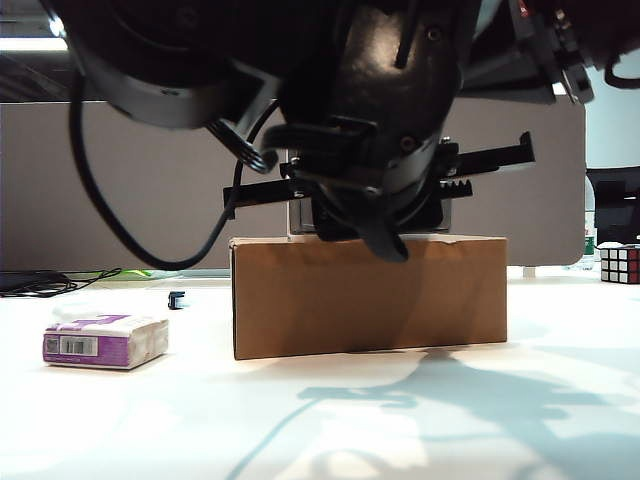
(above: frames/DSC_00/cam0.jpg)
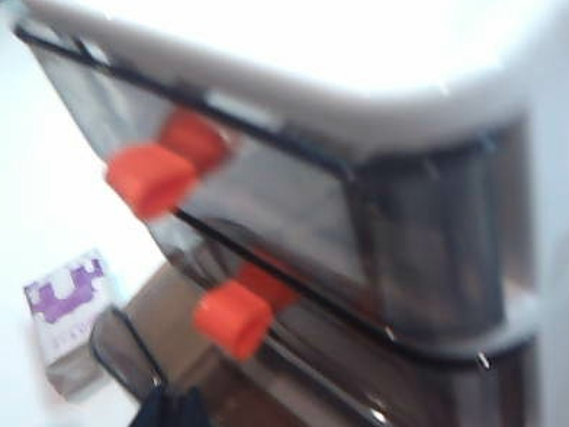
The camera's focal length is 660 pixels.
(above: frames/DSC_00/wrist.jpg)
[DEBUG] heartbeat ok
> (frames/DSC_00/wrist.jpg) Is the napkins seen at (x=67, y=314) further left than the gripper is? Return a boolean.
true
